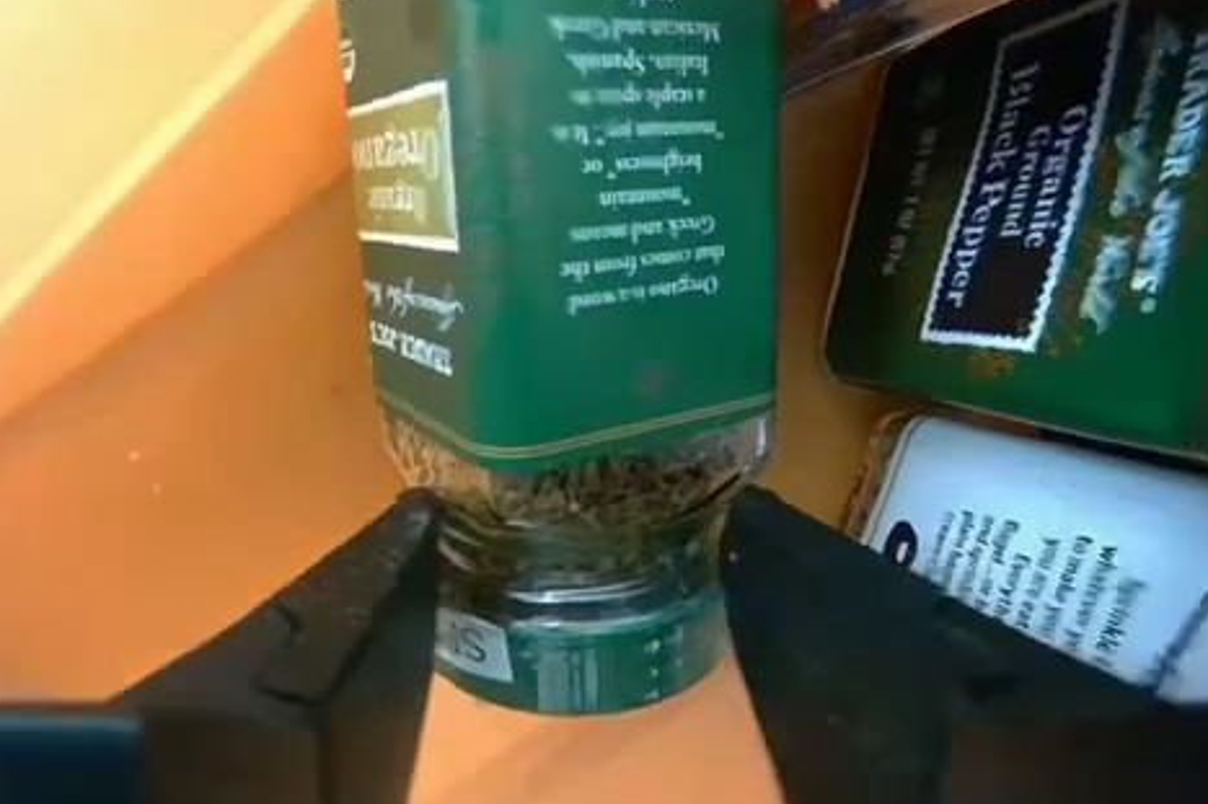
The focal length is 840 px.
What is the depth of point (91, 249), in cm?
11.7
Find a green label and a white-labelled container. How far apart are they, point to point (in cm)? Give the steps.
Green label: pixel (549, 213), depth ≈ 8.0 cm
White-labelled container: pixel (1069, 562), depth ≈ 9.3 cm
Difference across the image ≈ 7.0 cm
Depth difference = 9.3 − 8.0 = 1.3 cm
Total distance = √(difference across the image² + depth difference²) = √(7.0² + 1.3²) = 7.1 cm
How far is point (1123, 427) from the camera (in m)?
0.08
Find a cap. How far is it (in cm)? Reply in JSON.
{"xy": [585, 660], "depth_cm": 9.5}
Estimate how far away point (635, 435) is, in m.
0.09
